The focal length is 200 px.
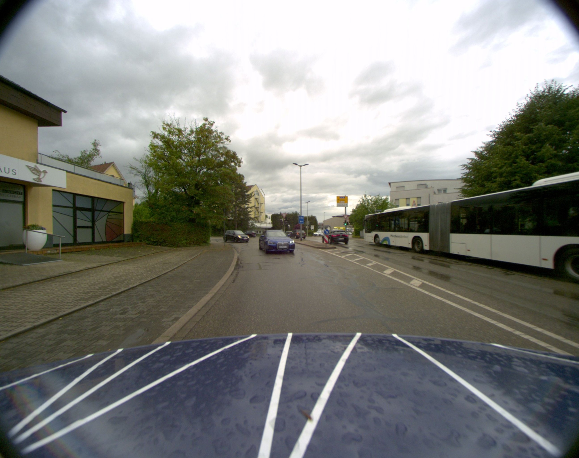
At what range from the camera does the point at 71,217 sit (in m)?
11.0

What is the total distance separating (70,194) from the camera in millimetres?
10848

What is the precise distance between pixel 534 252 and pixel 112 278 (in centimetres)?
1311

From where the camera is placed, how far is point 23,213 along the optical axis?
29.9ft

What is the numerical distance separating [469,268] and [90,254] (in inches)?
683

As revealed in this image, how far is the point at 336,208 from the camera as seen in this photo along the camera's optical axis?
111 ft

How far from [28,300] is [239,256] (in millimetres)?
8481

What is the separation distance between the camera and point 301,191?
23455 mm

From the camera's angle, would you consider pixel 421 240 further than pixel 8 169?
Yes

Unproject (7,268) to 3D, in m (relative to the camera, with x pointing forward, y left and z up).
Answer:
(6.75, 9.39, -1.23)

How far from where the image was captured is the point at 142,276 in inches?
274

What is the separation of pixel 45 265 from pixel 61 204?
4996mm

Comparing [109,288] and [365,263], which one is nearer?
[109,288]

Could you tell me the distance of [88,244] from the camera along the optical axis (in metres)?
11.9

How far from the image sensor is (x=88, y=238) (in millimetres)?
11897

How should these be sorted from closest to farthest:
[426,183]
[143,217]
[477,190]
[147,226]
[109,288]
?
[109,288] → [477,190] → [147,226] → [143,217] → [426,183]

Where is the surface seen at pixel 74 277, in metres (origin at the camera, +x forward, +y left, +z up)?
(6.66, 7.10, -1.50)

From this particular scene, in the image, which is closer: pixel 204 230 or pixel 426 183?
pixel 204 230

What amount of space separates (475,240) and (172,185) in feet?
57.7

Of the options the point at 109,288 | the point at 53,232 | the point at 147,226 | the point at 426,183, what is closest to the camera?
the point at 109,288

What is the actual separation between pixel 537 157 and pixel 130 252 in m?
22.3

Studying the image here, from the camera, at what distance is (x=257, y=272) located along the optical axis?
795cm

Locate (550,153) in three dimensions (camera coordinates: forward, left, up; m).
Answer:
(9.61, -12.27, 3.65)
